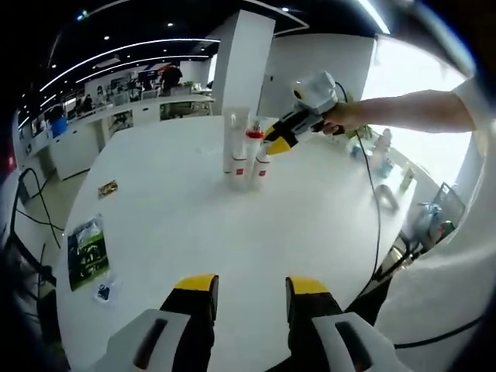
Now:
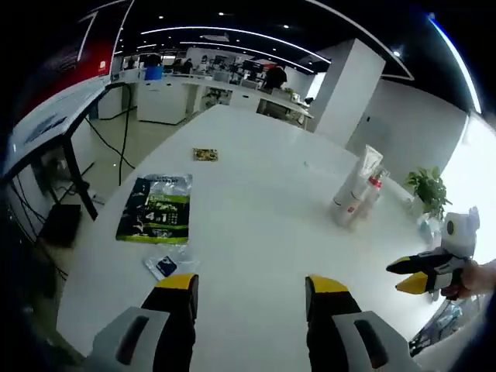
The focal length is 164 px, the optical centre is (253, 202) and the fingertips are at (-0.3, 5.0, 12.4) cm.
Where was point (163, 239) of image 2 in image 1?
[95, 273]
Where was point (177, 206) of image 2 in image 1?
[97, 243]
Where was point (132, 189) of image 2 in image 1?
[67, 248]
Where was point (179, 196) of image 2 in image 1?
[96, 235]
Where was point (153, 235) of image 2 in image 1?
[90, 274]
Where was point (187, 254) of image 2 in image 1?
[112, 277]
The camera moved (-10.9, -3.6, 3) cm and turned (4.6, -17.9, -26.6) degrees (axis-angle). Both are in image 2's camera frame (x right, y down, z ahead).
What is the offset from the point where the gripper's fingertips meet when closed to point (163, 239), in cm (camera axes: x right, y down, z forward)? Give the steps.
In image 1: (95, 273)
Lens distortion: too large to triangulate
Depth ≈ 20.2 cm
Right of the camera ≈ -12.8 cm
Down from the camera ≈ 5.2 cm
Offset = (right, down, depth) − fingertips = (-12.8, 5.2, 20.2) − (-0.3, 5.0, 12.4) = (-12.5, 0.2, 7.8) cm
If I closed now, would that point be between the fingertips? no
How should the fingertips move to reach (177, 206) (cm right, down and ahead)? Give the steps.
In image 1: (97, 243)
Lens distortion: too large to triangulate
Depth ≈ 25.2 cm
Right of the camera ≈ -12.6 cm
Down from the camera ≈ 0.6 cm
Offset = (right, down, depth) − fingertips = (-12.6, 0.6, 25.2) − (-0.3, 5.0, 12.4) = (-12.3, -4.4, 12.8) cm
If I closed now, would that point be between the fingertips? no
